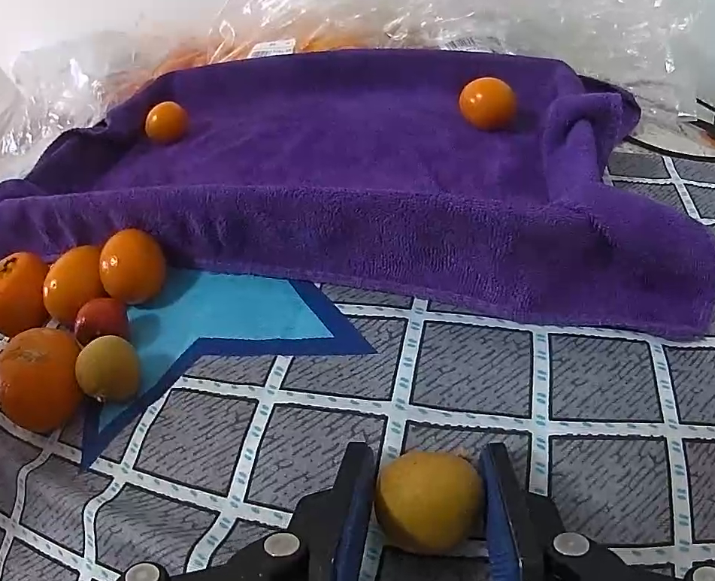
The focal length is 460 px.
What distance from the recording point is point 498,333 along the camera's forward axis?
0.149 metres

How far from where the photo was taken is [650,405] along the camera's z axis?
117 millimetres

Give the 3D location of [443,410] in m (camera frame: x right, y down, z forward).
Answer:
(0.025, 0.035, 0.131)

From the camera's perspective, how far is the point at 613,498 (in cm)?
10.0

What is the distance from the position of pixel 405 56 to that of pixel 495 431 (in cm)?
27.1

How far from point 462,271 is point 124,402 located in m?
0.128

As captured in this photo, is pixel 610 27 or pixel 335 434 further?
pixel 610 27

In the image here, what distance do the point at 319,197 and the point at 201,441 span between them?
0.089 metres

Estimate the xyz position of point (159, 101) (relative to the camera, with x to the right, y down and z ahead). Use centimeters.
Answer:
(-16.8, -15.9, 34.0)

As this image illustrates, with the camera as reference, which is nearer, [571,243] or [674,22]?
[571,243]

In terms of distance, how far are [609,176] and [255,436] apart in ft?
0.692

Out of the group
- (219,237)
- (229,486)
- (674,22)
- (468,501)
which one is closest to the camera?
(468,501)

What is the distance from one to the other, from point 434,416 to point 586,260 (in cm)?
7.0

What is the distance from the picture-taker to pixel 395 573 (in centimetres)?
9.6

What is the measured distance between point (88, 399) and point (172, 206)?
8.3cm

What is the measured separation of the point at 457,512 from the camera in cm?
9.2

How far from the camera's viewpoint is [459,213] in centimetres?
14.4

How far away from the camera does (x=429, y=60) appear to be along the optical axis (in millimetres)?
293

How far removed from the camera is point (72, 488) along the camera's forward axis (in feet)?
0.406

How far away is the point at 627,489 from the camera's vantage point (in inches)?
3.97

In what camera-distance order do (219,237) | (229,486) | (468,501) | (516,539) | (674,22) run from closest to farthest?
(516,539), (468,501), (229,486), (219,237), (674,22)

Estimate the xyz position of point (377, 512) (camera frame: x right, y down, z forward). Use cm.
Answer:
(0.4, 5.2, 10.0)

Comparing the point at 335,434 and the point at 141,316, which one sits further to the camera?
the point at 141,316
